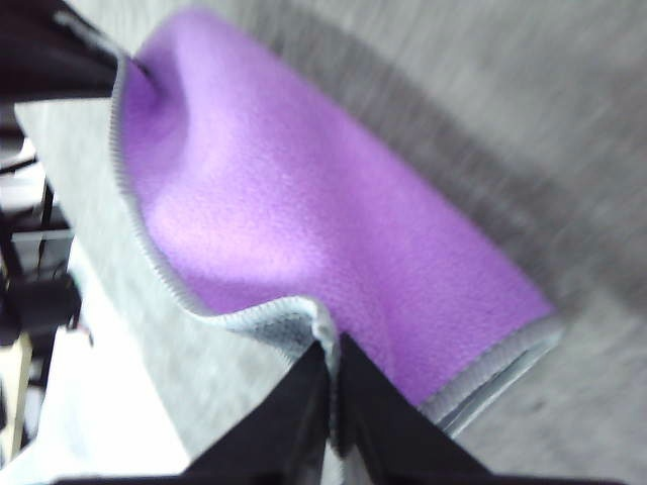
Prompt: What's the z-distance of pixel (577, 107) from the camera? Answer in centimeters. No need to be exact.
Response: 14cm.

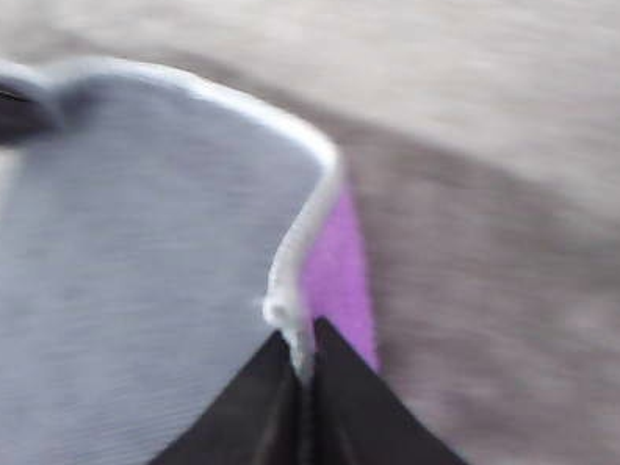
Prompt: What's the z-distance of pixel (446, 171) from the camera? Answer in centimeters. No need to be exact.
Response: 15cm.

